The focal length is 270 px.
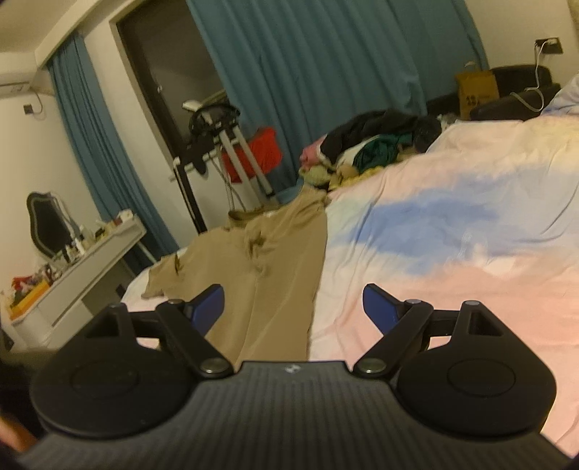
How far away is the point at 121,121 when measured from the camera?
161.4cm

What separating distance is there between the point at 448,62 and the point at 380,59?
1.630 feet

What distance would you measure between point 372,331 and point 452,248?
16.8cm

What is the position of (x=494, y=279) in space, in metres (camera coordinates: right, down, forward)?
(0.242, 0.066, 0.253)

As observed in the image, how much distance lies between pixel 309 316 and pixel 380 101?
1513mm

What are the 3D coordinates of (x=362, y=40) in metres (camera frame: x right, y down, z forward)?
(0.411, -1.103, 1.293)

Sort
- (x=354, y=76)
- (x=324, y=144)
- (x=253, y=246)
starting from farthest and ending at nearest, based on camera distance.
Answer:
1. (x=354, y=76)
2. (x=324, y=144)
3. (x=253, y=246)

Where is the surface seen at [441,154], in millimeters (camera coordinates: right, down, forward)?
(359, -170, 568)

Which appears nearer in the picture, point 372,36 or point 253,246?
point 253,246

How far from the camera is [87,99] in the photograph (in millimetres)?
1438

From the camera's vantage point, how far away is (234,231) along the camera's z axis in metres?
0.658

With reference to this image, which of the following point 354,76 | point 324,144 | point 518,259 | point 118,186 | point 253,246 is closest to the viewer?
point 518,259

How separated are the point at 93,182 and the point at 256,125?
1367mm

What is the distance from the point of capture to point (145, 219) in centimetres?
181.6

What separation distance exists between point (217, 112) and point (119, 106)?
1.086 m

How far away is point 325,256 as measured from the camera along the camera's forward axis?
46.4 cm

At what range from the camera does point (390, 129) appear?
3.780 ft

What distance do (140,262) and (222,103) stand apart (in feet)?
4.726

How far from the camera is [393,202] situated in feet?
1.704

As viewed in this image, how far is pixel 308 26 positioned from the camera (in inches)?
51.14

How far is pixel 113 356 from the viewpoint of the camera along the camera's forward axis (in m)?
0.050

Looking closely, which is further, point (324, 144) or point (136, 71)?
point (136, 71)

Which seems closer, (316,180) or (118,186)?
(316,180)
